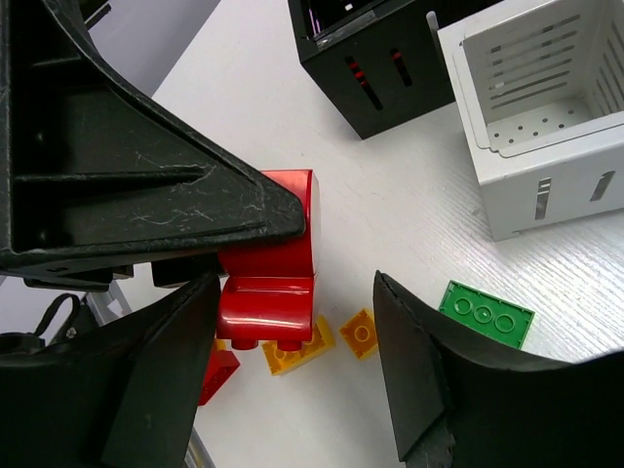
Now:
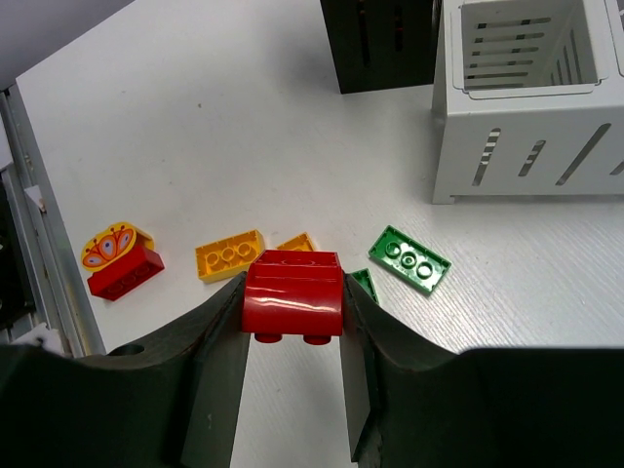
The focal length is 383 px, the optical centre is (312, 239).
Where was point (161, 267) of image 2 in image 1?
[236, 366]
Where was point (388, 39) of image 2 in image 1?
[393, 79]
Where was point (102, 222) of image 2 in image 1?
hidden
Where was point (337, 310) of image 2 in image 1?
moved
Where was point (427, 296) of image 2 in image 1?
hidden
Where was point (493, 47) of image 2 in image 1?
[516, 62]
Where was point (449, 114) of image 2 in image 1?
[481, 181]
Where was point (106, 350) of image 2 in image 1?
[210, 455]
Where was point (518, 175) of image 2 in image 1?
[590, 201]
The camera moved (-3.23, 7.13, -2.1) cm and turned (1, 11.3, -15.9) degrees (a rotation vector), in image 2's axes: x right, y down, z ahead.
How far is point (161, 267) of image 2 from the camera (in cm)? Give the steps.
Match in image 1: (236, 366)
Lens distortion: small
Corrected for the turn = (236, 366) rotated by (-1, -11.3, 15.9) degrees = (117, 344)
Shift in y = 344 - 267 = 77 px
Pixels from centre = 344 - 239 = 105 px
Depth = (focal length · move down - pixels from centre · move ahead) / shift = (383 · 7.13 - 105 · (-2.1)) / 77 = (2730.79 - (-220.5)) / 77 = 2951.29 / 77 = 38.3 cm
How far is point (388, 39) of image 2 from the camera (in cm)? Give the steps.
Match in image 1: (393, 79)
Lens distortion: small
Corrected for the turn = (393, 79) rotated by (-1, -11.3, 15.9) degrees = (355, 109)
Shift in y = 109 - 39 = 70 px
Pixels from centre = 109 - 239 = -130 px
Depth = (focal length · move down - pixels from centre · move ahead) / shift = (383 · 7.13 - (-130) · (-2.1)) / 70 = (2730.79 - 273) / 70 = 2457.79 / 70 = 35.1 cm
